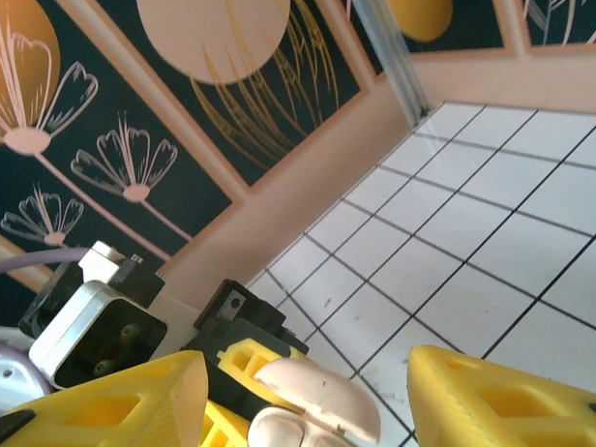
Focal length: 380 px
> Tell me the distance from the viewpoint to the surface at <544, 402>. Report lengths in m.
0.064
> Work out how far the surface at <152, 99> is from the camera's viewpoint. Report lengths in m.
0.625
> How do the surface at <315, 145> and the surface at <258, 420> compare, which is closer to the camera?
surface at <258, 420>
